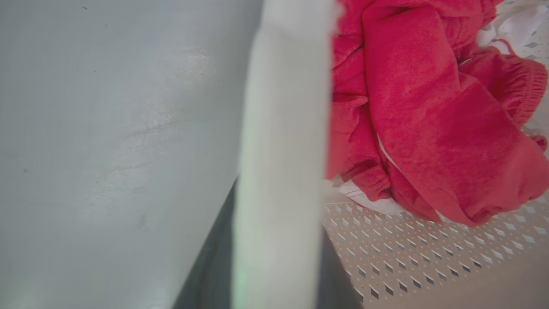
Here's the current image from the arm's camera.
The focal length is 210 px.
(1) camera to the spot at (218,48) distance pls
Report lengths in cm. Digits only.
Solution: 18.8
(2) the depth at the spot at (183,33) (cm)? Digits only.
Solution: 18.2
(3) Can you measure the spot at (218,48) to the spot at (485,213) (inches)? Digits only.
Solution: 10.6
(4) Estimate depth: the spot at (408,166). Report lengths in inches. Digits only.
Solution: 6.9
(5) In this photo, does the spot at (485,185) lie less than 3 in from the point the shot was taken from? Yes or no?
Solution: no
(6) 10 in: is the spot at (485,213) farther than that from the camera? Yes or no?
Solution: no
